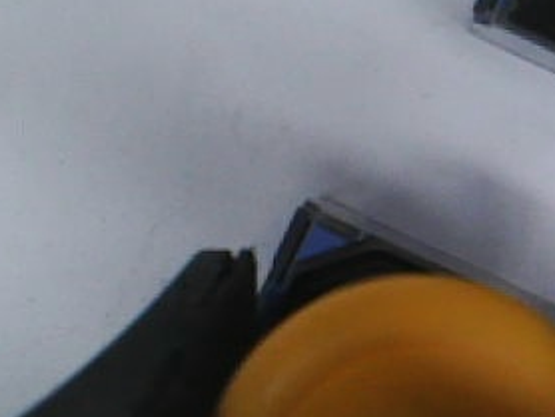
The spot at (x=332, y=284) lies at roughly 5.3 in from the camera.
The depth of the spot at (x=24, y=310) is 6.5 in.
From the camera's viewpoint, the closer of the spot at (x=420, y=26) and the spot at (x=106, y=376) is the spot at (x=106, y=376).
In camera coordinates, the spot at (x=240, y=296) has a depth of 4.6 in.
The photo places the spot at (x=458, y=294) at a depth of 3.7 in.
